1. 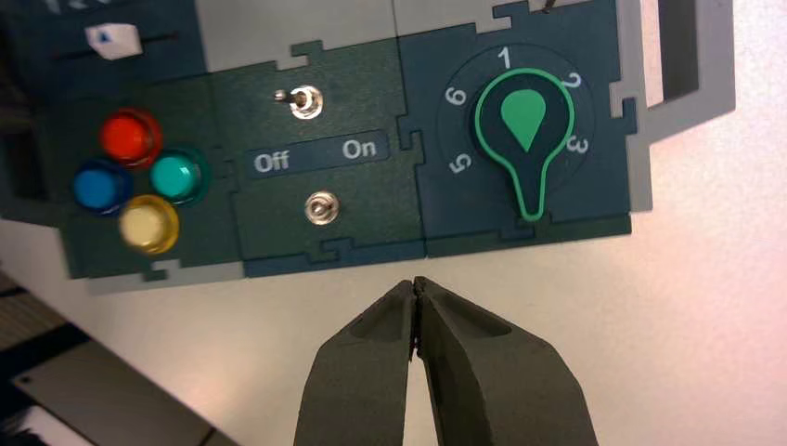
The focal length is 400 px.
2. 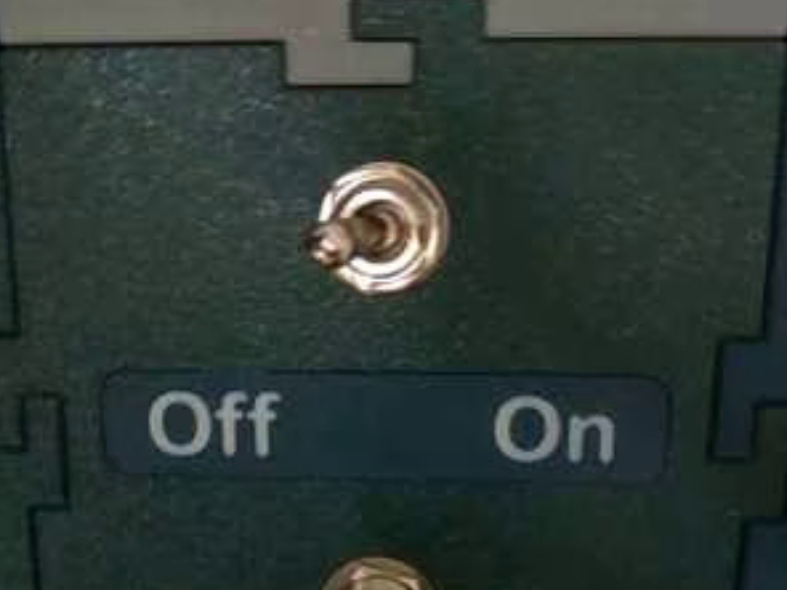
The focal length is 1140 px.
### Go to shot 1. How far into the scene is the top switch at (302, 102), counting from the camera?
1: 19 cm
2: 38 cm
1

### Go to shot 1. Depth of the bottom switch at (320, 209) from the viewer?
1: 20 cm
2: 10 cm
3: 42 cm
1

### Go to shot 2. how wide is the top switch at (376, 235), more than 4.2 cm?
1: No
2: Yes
1

